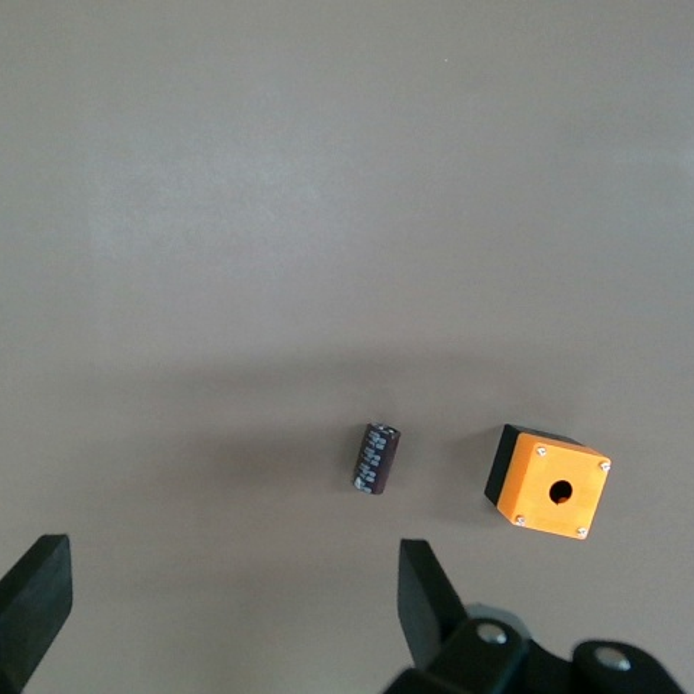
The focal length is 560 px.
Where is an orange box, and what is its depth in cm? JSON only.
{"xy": [548, 477], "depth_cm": 48.2}
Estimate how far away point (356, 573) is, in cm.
55.9
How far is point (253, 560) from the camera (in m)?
0.555
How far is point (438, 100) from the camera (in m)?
0.494
